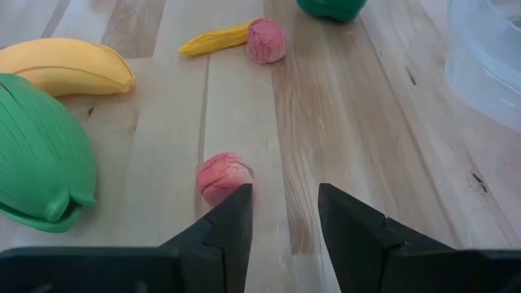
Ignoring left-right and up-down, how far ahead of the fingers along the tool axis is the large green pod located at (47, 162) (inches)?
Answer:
The large green pod located at (47, 162) is 0.4 in ahead.
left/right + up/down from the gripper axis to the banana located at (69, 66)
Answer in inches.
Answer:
To line the gripper up with the banana located at (69, 66) in its own frame, it should move 5.0 in to the left and 1.8 in up.
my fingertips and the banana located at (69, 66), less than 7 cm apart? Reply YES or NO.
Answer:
NO.
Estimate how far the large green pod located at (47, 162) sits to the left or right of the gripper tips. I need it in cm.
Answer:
Estimate: 10.4 cm to the left.
